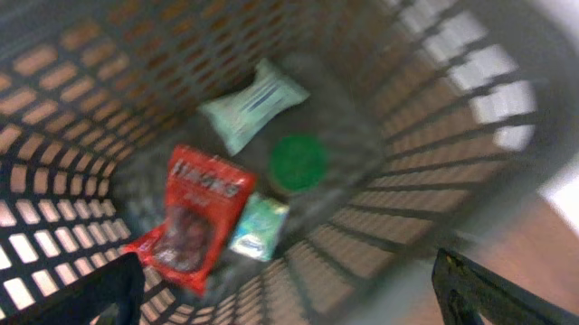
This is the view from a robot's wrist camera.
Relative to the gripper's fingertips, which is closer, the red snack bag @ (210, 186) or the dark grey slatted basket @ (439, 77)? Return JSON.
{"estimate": "dark grey slatted basket"}

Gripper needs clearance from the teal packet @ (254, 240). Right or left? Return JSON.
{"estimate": "right"}

